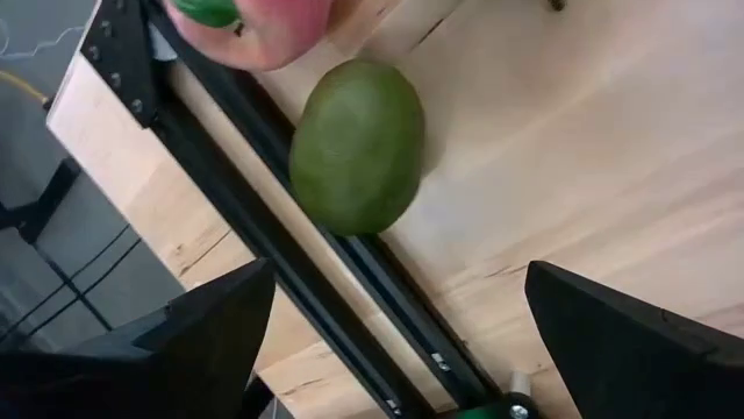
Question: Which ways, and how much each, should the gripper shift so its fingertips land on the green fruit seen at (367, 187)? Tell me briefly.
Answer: Looks like 1.3 centimetres left, 0.7 centimetres up and 7.1 centimetres forward.

